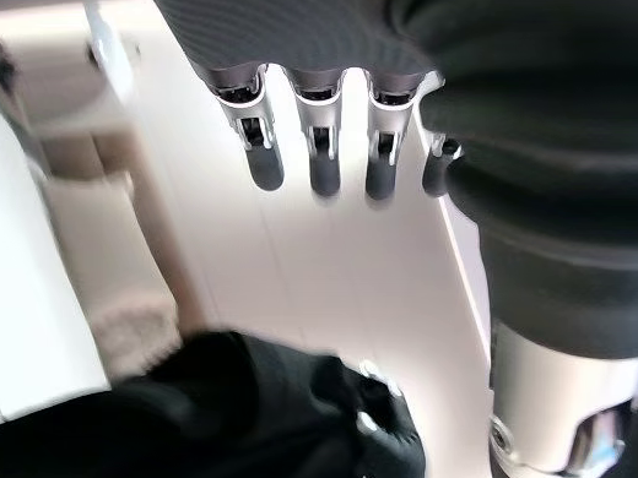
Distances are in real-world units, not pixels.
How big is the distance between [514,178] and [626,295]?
0.023 meters

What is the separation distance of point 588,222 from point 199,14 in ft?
0.259

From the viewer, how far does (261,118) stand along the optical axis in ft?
0.523

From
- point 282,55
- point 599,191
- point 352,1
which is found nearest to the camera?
point 599,191

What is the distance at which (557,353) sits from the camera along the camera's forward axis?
0.196ft

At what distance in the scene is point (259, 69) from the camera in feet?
0.440

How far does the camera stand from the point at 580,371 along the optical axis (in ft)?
0.196

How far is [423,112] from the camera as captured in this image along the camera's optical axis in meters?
0.065

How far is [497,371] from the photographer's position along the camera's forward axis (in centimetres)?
7.2

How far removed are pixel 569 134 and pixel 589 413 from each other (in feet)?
0.169

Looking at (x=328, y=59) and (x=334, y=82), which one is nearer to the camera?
(x=328, y=59)

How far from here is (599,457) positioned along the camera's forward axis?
68 millimetres

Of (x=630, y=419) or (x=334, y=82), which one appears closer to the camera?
(x=630, y=419)

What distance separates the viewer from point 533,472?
3.12 inches

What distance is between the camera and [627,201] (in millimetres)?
46

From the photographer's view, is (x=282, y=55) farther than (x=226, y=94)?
No

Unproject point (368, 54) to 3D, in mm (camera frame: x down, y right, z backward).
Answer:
(-39, 11, -84)

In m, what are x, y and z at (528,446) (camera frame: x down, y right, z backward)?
(0.044, 0.044, -0.075)

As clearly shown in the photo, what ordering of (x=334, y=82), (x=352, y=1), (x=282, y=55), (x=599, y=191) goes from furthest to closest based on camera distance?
(x=334, y=82)
(x=282, y=55)
(x=352, y=1)
(x=599, y=191)

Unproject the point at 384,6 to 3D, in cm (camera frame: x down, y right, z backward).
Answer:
(-3.8, 1.1, -6.5)

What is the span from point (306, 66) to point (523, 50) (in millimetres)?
56
